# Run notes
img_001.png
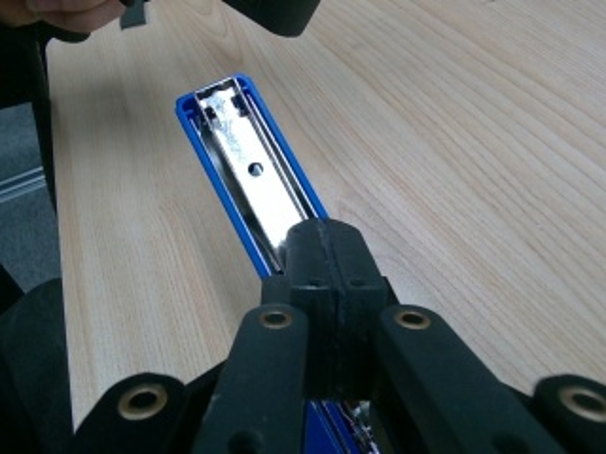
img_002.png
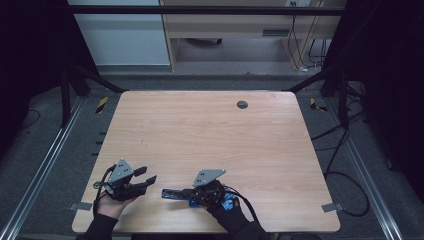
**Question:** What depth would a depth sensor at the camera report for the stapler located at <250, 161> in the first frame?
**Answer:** 12.8 cm

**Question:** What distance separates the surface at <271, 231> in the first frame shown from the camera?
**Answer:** 12.0 cm

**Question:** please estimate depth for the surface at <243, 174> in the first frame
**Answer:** 12.6 cm

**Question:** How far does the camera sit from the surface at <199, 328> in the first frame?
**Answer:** 15.9 cm

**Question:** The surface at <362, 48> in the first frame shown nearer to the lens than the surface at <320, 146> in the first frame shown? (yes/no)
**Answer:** No

